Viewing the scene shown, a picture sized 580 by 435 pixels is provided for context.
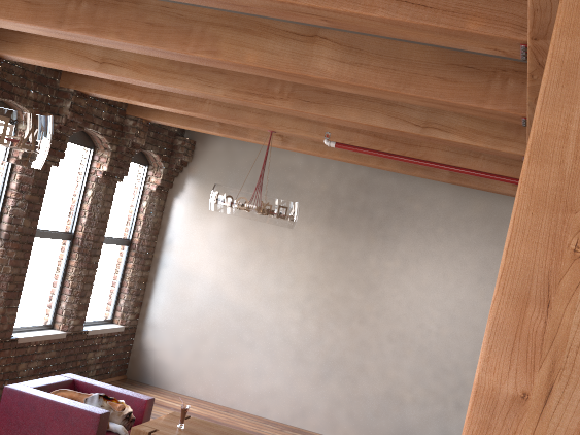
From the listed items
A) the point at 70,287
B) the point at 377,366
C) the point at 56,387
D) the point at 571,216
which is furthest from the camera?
the point at 377,366

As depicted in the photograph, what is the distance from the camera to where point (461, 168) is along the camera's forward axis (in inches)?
273

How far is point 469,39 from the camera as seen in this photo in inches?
131

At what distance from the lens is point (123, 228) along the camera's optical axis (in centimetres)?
1106

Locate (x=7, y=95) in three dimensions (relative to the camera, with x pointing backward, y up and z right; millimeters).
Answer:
(-7791, 1039, -2403)

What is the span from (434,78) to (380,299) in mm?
6393

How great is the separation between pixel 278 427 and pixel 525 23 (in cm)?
829

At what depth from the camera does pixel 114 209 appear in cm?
1074

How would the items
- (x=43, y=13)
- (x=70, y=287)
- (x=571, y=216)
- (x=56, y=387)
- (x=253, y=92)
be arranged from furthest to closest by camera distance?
(x=70, y=287), (x=56, y=387), (x=253, y=92), (x=43, y=13), (x=571, y=216)

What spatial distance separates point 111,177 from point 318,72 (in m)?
5.61

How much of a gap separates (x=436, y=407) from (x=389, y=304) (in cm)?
131

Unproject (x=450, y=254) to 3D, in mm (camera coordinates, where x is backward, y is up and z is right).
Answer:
(-10693, -429, 1886)

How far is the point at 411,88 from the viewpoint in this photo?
4.73 meters

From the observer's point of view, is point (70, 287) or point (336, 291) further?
point (336, 291)

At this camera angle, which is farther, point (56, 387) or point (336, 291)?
point (336, 291)

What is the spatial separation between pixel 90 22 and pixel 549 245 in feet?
13.3

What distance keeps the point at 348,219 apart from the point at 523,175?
30.6ft

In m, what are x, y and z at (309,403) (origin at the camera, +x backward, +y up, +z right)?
(-10.99, -2.24, 0.24)

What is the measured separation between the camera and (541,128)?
170 cm

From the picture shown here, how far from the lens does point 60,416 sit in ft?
23.3

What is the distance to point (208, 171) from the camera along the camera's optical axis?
37.8 ft

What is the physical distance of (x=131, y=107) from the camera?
32.6ft

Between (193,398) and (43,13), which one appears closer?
(43,13)
